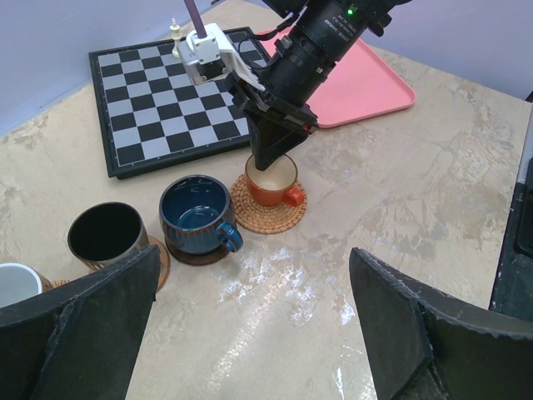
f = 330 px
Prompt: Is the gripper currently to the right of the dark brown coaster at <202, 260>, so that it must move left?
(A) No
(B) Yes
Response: (B)

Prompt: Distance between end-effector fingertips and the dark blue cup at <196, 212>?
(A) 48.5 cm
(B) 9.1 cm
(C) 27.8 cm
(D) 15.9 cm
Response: (C)

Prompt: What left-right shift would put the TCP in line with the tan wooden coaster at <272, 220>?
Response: right by 1.1 cm

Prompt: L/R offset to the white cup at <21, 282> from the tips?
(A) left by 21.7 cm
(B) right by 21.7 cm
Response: (A)

